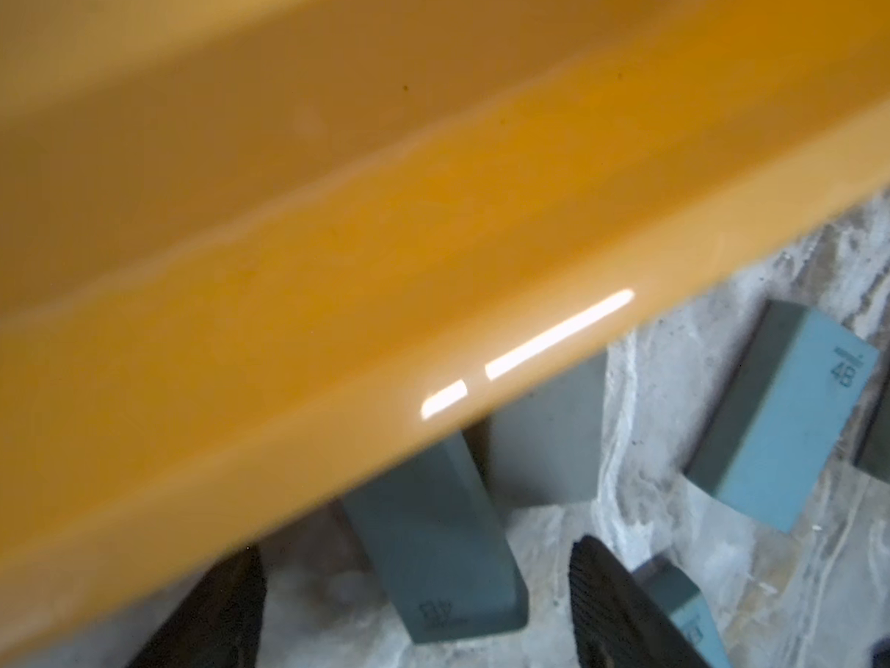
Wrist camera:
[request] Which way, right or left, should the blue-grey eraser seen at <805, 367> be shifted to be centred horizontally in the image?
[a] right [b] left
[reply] [b]
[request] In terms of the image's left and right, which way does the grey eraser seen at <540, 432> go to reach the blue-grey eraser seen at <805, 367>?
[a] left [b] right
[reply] [b]
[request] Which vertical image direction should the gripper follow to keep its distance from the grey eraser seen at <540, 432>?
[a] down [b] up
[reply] [a]
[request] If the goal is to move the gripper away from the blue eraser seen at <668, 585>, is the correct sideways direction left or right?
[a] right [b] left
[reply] [b]
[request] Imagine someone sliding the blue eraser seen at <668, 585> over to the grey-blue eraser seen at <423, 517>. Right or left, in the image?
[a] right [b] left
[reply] [b]
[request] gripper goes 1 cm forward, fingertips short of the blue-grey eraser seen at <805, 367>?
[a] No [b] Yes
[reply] [b]
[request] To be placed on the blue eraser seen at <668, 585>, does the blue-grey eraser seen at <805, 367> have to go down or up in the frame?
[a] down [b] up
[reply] [a]
